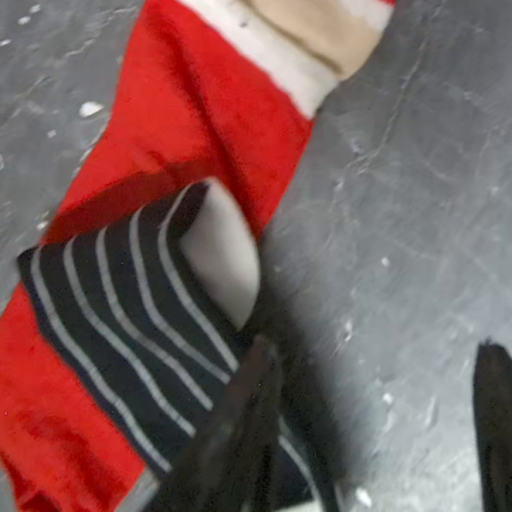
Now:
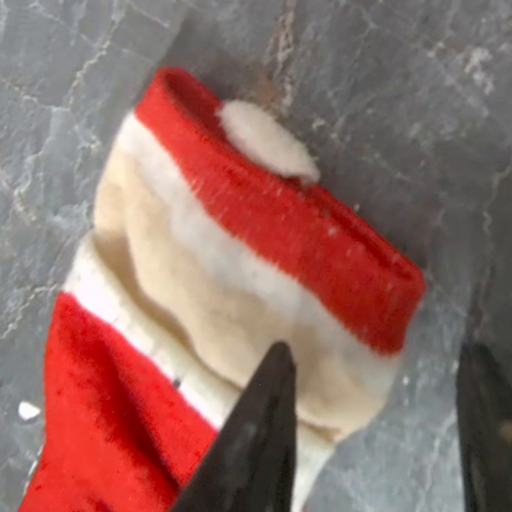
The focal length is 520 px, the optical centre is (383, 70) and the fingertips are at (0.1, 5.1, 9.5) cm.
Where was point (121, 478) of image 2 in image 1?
[179, 119]
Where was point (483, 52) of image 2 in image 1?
out of view
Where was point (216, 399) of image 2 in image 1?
[268, 38]
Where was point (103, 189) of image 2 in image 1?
out of view
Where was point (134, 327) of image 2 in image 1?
out of view
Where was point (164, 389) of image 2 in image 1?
[221, 52]
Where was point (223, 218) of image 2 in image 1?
out of view
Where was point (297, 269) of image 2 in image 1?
out of view
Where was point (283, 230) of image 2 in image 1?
out of view
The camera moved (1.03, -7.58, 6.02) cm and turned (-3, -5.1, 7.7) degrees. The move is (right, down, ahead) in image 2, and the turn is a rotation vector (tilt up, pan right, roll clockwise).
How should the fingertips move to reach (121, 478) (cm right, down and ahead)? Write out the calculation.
In image 1: (179, 119)
Lens distortion: small
Without the rotation = (179, 119) rotated by (3, 5.1, -7.7) degrees = (238, 114)
Parallax in y = 114 - 478 = -364 px
Pixels from centre = 114 - 70 = 44 px
Depth = (focal length * move down - pixels from centre * move ahead) / parallax = (520 * (-7.58) - 44 * 6.02) / (-364) = (-3941.6 - 264.88) / (-364) = -4206.48 / (-364) = 11.6 cm
Right of the camera ≈ -5.9 cm
Down from the camera ≈ 8.5 cm
From the fingertips = (right, down, depth) - fingertips = (-5.9, 8.5, 11.6) - (0.1, 5.1, 9.5) = (-6.0, 3.4, 2.1) cm
If I closed now, would that point be between the fingertips? no
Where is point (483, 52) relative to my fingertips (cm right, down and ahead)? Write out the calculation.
In image 1: out of view, so can't triangulate
Depth by eye ≈ 9.3 cm
Right of the camera = (x - centre x) * depth / focal length = (483 - 383) * 9.3 / 520 = 1.8 cm
Down from the camera = (y - centre y) * depth / focal length = (52 - 70) * 9.3 / 520 = -0.3 cm
From the fingertips = (right, down, depth) - fingertips = (1.8, -0.3, 9.3) - (0.1, 5.1, 9.5) = (1.7, -5.4, -0.2) cm
If I closed now, would that point be between the fingertips? no
